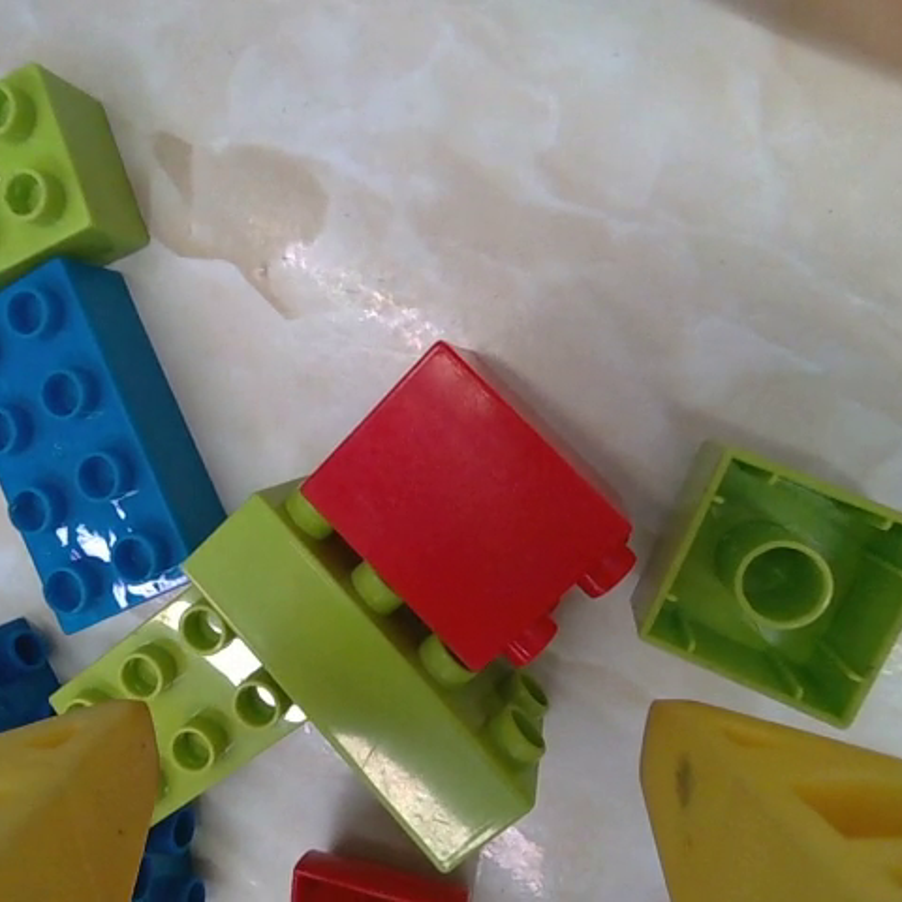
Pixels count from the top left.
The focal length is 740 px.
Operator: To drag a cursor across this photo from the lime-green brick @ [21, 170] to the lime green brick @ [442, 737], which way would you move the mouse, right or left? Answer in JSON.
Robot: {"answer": "right"}
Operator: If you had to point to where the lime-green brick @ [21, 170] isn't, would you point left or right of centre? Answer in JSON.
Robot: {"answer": "right"}
